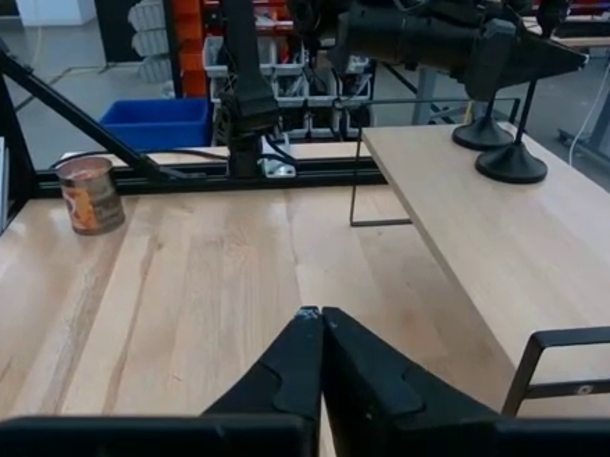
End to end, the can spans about 11 cm.
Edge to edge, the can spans 7 cm.
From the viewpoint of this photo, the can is 62 cm away.
